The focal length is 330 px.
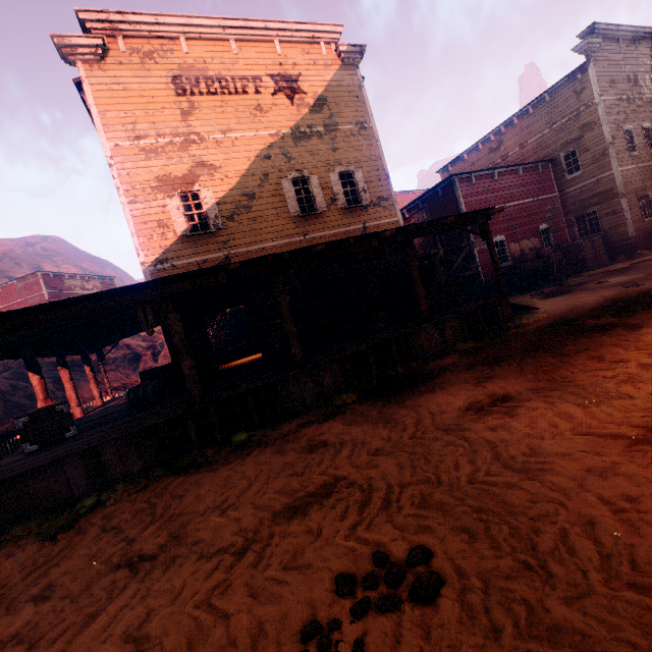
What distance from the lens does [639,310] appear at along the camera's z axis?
26.1 feet

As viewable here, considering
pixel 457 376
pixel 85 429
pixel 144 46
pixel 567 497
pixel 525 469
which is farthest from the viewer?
pixel 144 46

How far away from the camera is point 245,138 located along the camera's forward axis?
38.3ft

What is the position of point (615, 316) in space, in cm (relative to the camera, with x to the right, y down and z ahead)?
(711, -24, 800)

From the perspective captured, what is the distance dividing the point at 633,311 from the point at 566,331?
5.78 ft

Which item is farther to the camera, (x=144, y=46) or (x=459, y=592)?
(x=144, y=46)

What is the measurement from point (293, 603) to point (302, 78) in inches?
610

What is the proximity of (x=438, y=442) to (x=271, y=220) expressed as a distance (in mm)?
9817

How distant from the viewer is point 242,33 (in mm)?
11680

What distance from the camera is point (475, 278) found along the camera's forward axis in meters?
15.9

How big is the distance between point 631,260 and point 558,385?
61.2 ft

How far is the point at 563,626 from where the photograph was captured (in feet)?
6.29

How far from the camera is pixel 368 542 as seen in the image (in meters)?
3.02

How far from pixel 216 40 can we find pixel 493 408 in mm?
14618

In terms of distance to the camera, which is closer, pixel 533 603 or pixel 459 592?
pixel 533 603

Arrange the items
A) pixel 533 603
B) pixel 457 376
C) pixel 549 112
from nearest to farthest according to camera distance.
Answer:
1. pixel 533 603
2. pixel 457 376
3. pixel 549 112

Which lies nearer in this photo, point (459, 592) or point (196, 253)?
point (459, 592)

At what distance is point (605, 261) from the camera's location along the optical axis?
18.6 meters

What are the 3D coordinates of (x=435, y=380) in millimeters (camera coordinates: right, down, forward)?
(2371, 1180, 7059)

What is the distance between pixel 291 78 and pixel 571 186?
60.3 ft

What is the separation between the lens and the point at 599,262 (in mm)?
18375

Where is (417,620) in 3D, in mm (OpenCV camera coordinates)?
(611, 1977, 2186)

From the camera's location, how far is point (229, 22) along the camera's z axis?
11.4m
